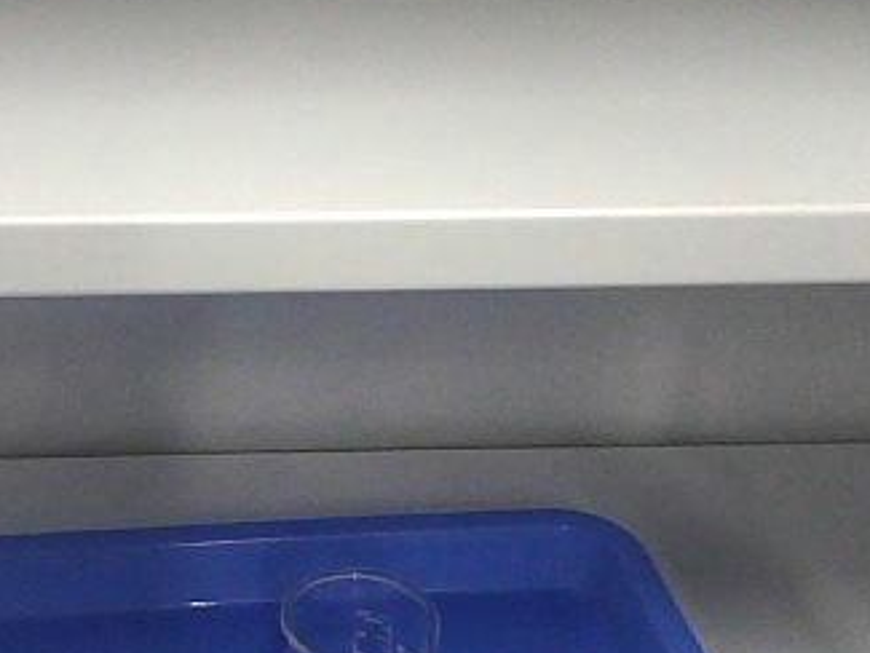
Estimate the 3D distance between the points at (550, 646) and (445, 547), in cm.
6.4
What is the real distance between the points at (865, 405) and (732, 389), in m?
0.080
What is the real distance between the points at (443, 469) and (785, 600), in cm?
18.6
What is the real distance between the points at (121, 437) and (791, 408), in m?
0.380
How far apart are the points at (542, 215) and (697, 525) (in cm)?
41.9
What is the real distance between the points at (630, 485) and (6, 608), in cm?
32.9
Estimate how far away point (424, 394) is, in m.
0.735
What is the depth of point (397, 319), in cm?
71.4
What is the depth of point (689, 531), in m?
0.666
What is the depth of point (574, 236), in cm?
29.7
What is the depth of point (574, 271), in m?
0.300
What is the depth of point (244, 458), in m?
0.731
